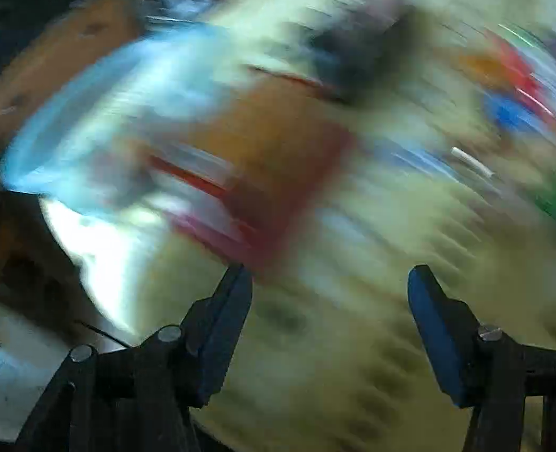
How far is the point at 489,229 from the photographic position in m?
0.21

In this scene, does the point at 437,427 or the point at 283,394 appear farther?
the point at 283,394

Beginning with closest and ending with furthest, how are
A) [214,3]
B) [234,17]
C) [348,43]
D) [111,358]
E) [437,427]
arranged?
[111,358] < [437,427] < [348,43] < [234,17] < [214,3]

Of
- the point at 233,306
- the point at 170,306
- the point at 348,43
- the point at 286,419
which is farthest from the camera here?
the point at 348,43

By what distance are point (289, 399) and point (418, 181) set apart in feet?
0.66

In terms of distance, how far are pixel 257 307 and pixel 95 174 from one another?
27.6 cm

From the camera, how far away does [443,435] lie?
143 millimetres

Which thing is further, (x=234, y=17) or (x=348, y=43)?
(x=234, y=17)

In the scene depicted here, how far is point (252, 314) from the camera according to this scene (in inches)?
9.57

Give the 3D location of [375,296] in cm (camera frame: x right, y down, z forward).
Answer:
(6.7, 5.1, 21.6)

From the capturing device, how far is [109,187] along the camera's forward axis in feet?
1.17

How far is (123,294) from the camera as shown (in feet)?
1.02

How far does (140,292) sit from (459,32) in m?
0.53

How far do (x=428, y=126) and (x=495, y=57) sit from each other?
129mm

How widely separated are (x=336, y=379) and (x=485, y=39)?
0.46 meters

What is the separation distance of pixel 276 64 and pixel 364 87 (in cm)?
17.2

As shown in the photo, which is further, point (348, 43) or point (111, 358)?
point (348, 43)

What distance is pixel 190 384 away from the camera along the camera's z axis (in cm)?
7.1

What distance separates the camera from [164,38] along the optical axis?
0.45m

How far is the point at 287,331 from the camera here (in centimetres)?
22.5

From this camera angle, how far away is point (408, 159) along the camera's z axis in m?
0.27

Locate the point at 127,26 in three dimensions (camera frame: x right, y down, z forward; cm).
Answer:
(-68.6, -81.1, 108.9)

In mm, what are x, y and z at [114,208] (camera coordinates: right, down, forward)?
(-202, -15, 363)
